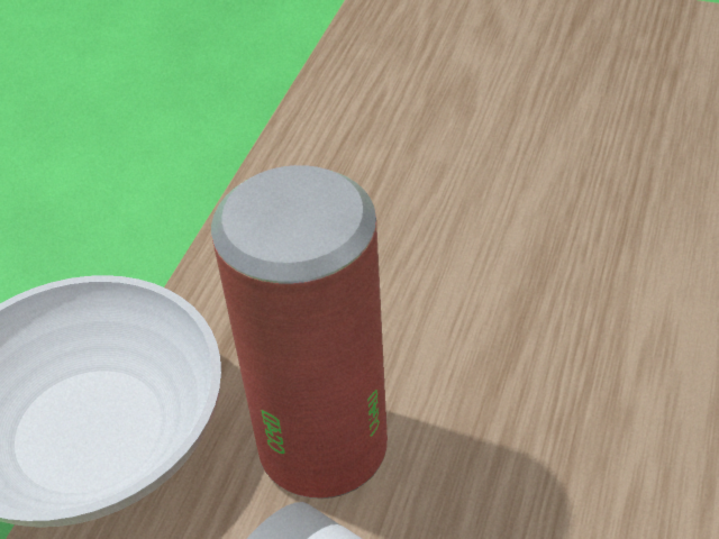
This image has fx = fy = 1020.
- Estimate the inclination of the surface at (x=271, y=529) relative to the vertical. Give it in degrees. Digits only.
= 77
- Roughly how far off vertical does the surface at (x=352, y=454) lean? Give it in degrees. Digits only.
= 0
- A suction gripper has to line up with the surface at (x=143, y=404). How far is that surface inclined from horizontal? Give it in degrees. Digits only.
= 0
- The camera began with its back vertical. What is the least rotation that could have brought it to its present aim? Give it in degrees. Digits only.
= 46
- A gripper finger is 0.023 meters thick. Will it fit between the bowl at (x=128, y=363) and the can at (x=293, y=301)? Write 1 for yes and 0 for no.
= 0
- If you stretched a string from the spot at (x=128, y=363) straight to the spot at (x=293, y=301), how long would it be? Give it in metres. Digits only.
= 0.158
